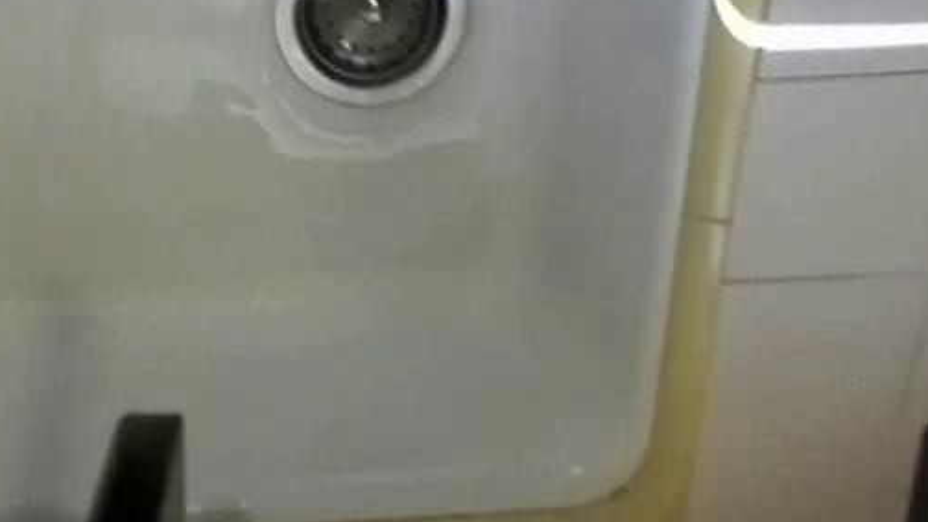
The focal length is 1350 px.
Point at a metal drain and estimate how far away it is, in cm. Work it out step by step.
Location: (369, 4)
Opposite edges: (279, 14), (462, 14)
Size in pixels = 462 - 279 = 183 px
Real size ≈ 10.2 cm
Depth = focal length * real size / size in pixels = 1350 * 10.2 / 183 = 75.2 cm
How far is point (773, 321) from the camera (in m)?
0.70
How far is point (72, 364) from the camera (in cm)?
82.9
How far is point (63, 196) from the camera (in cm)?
80.1
